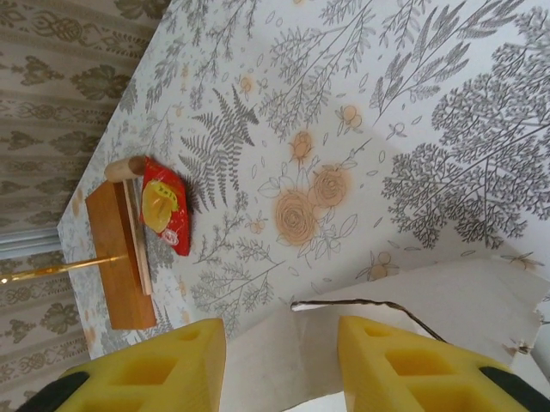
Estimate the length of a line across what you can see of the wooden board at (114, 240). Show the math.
Real size ≈ 20.9 cm
Edges: (102, 184), (135, 329)
Apparent size = √((135 - 102)² + (329 - 184)²) = 149 px
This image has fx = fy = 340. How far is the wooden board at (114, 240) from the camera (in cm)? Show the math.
Distance = focal length × real size / apparent size = 340 × 20.9 / 149 = 47.7 cm
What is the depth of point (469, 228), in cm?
18.2
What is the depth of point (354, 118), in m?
0.222
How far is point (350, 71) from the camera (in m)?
0.221
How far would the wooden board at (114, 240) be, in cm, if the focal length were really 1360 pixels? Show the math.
Distance = focal length × real size / apparent size = 1360 × 20.9 / 149 = 190.8 cm
